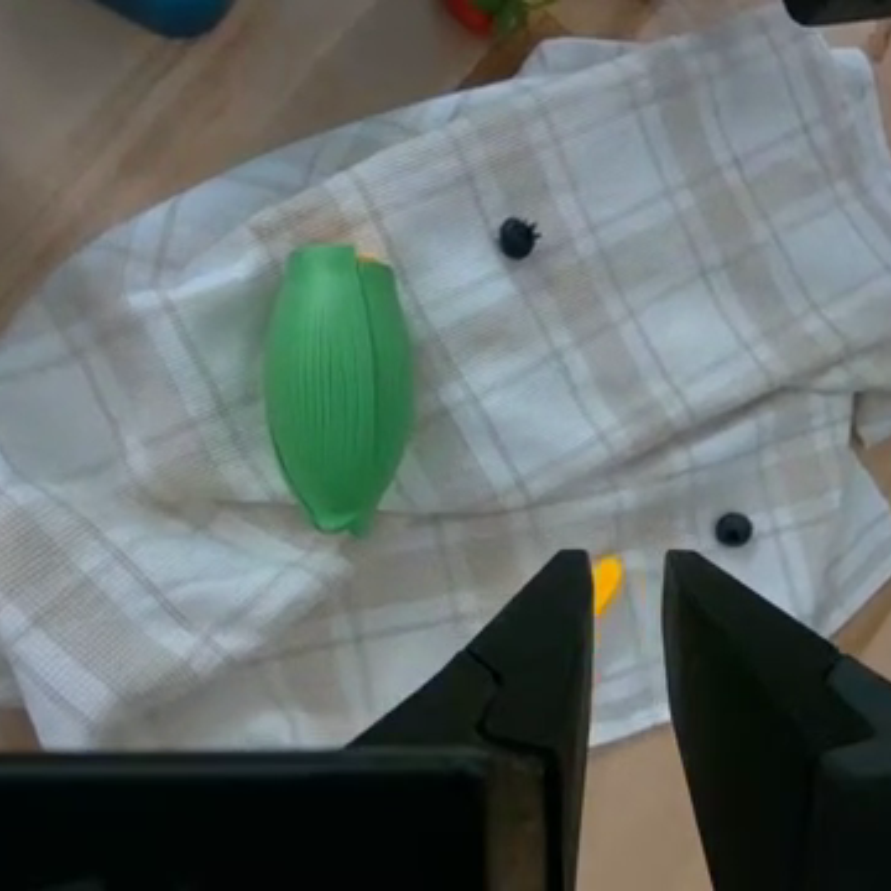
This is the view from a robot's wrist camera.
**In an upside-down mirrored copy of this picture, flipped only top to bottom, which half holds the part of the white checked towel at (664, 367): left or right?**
right

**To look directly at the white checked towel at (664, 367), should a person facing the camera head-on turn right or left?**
left

